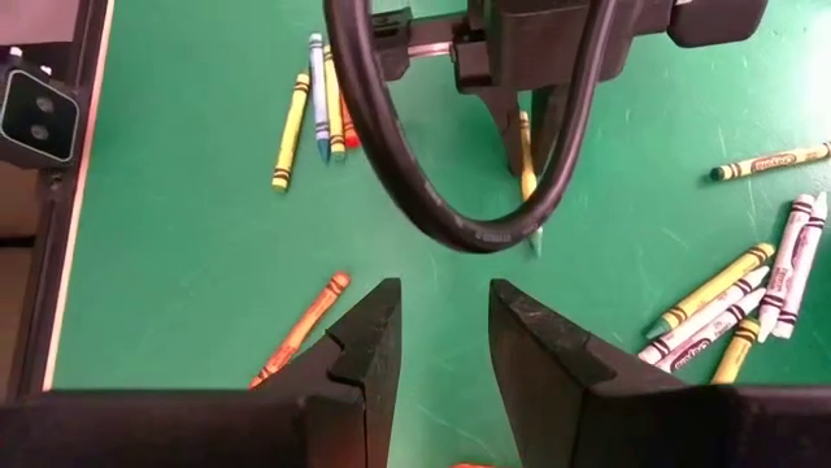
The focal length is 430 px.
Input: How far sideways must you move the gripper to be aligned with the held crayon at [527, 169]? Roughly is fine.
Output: right 6 cm
